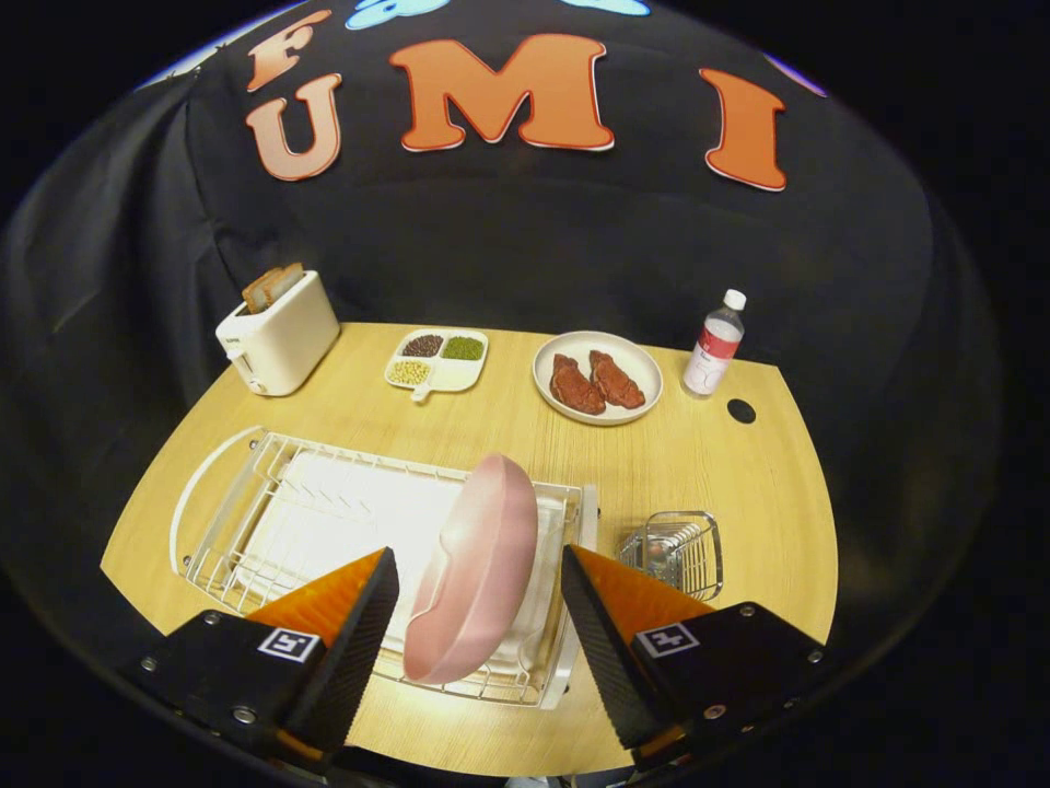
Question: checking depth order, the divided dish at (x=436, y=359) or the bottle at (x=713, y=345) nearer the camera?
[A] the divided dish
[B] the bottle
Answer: B

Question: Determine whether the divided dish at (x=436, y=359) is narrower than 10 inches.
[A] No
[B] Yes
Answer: B

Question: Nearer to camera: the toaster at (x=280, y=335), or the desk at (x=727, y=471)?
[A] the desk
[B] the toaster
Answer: A

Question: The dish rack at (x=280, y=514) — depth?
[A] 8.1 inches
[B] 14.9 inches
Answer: B

